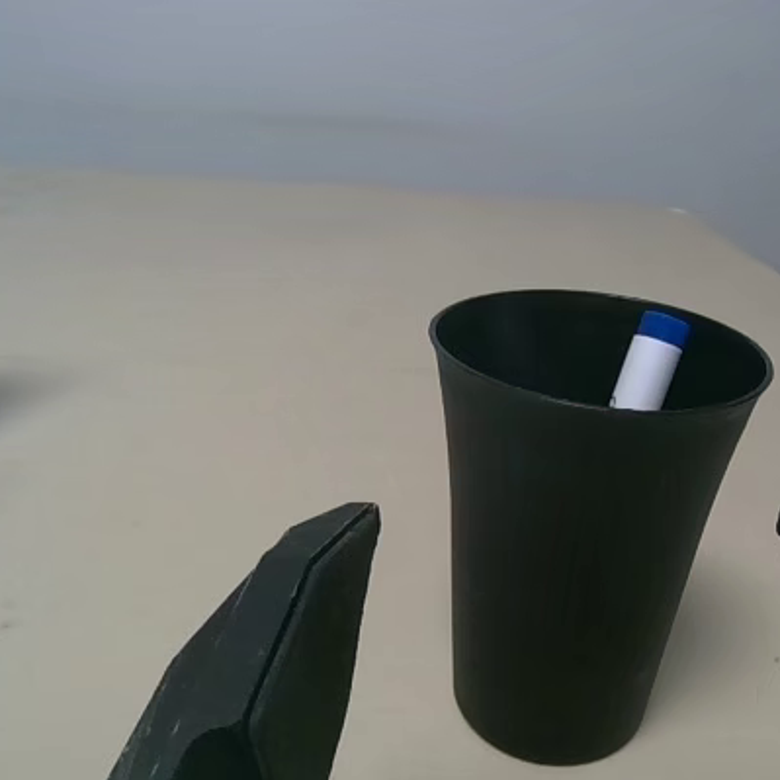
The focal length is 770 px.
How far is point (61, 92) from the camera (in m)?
0.984
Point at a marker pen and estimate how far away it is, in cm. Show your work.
Position in the image: (650, 358)
Edges: (625, 355), (673, 372)
Size in the image = sqrt((673 - 625)^2 + (372 - 355)^2) = 51 px
Physical size: about 1.4 cm
Distance from the camera = focal length * physical size / size in the image = 770 * 1.4 / 51 = 21.1 cm
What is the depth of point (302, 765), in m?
0.090
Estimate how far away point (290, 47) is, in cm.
100.5
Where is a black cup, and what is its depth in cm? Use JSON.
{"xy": [593, 519], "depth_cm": 16.9}
